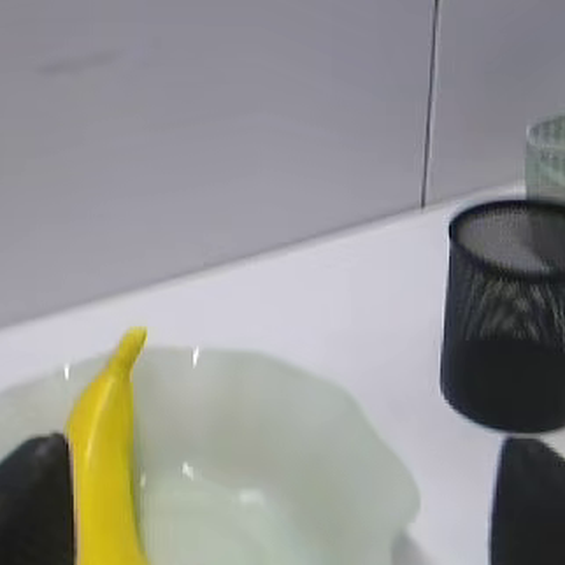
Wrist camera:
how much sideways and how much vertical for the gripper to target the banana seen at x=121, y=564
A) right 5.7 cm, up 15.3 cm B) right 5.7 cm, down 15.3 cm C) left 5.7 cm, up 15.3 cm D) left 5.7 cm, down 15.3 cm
D
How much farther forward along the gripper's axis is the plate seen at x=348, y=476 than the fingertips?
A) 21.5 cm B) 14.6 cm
A
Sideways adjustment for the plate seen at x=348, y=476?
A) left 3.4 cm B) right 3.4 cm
B
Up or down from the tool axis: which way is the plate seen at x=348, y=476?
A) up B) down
B
